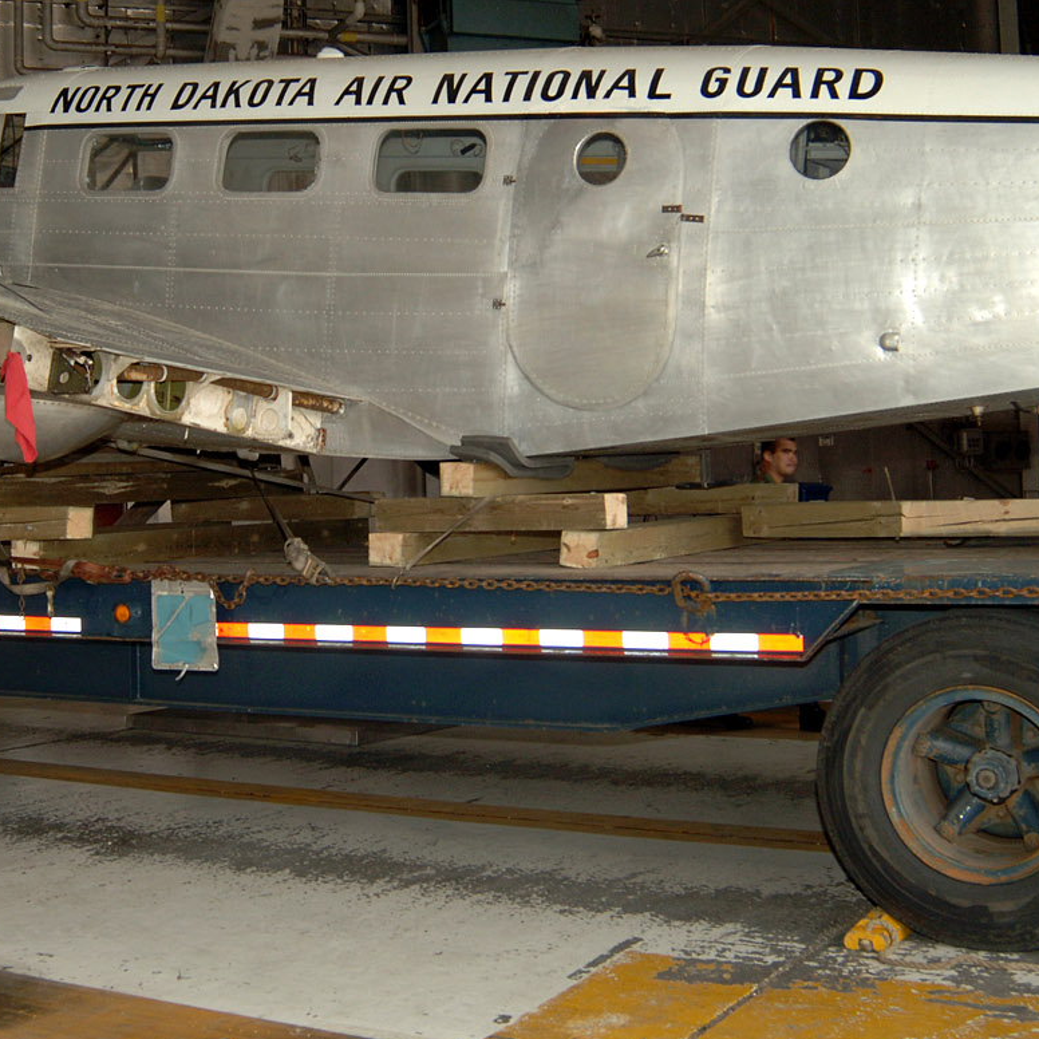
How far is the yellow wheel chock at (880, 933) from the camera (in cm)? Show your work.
Edges: (850, 950), (890, 914)
True size ≈ 21.2 cm
Size in the image = √((890 - 850)² + (950 - 914)²) = 54 px
Focal length ≈ 1510 px
Depth = focal length × true size / size in the image = 1510 × 21.2 / 54 = 592.8 cm
